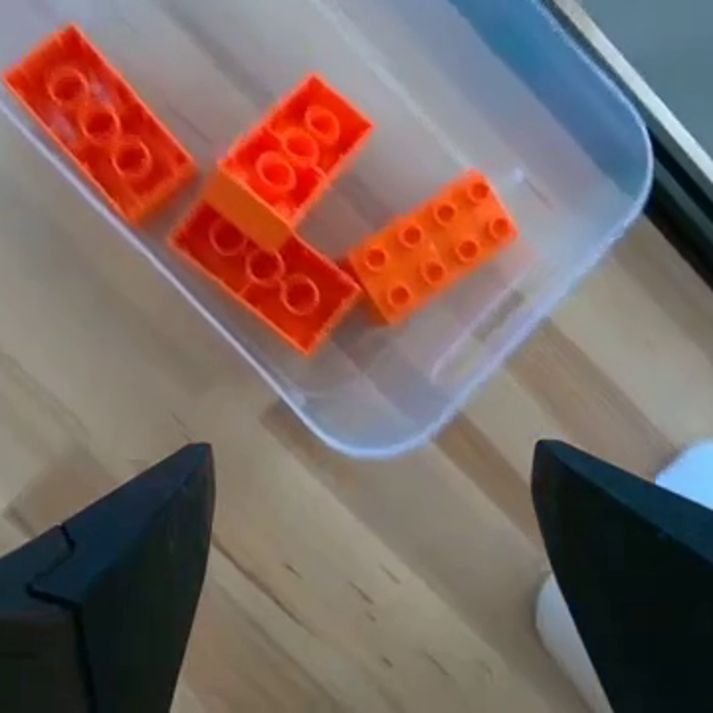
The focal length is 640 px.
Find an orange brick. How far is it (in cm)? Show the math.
Position in the image: (450, 236)
Edge pixels: (364, 292), (499, 202)
Size in the image = √((499 − 364)² + (292 − 202)²) = 162 px
Physical size ≈ 6.6 cm
Distance from the camera = focal length × physical size / size in the image = 640 × 6.6 / 162 = 26.1 cm
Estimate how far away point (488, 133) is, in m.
0.278
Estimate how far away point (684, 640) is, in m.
0.069
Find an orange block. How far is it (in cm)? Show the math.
Position in the image: (66, 86)
Edge pixels: (35, 49), (167, 199)
Size in the image = √((167 − 35)² + (199 − 49)²) = 200 px
Physical size ≈ 6.7 cm
Distance from the camera = focal length × physical size / size in the image = 640 × 6.7 / 200 = 21.4 cm
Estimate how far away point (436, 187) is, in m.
0.273
